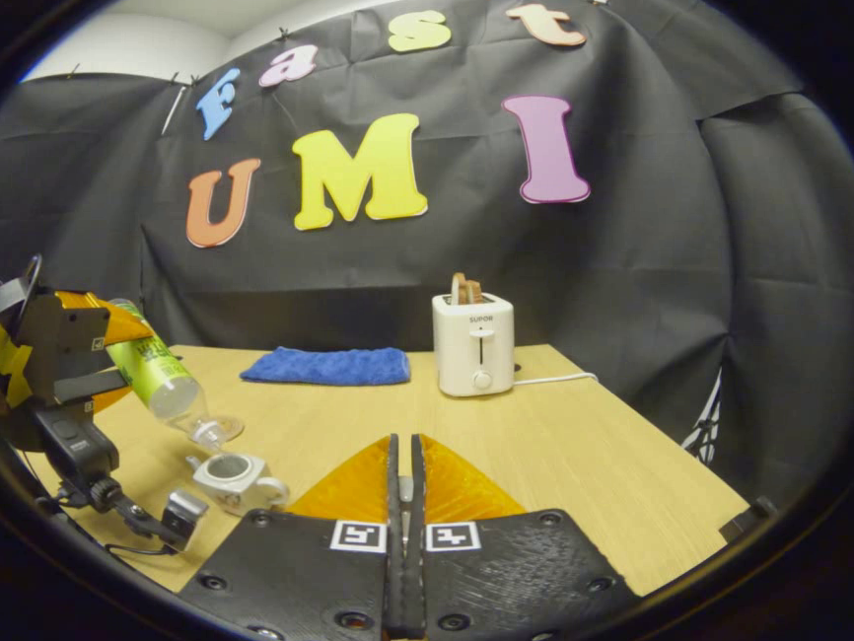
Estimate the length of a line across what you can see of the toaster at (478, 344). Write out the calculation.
Physical span ≈ 12.8 cm
Endpoints: (434, 346), (514, 343)
Span in pixels = √((514 - 434)² + (346 - 343)²) = 80 px
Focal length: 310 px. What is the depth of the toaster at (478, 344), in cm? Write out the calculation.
Depth = focal length · physical span / span in pixels = 310 · 12.8 / 80 = 49.6 cm
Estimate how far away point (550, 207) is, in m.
0.604
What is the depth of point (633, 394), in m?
0.581
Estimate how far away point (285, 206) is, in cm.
79.0
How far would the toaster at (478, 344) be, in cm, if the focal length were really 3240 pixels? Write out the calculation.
Depth = focal length · physical span / span in pixels = 3240 · 12.8 / 80 = 518.4 cm
